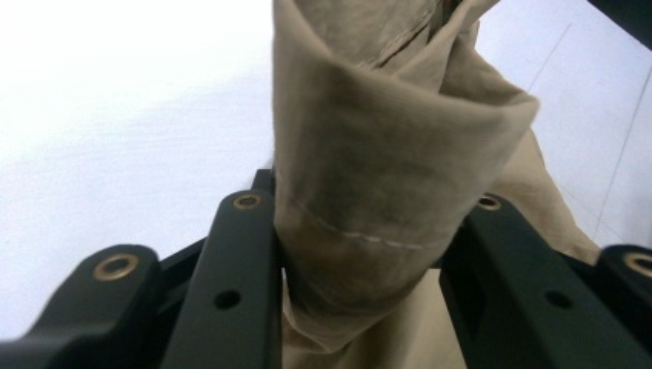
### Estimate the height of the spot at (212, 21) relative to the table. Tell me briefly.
It's 0.0 centimeters up.

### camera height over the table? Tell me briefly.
It's 16.4 centimeters up.

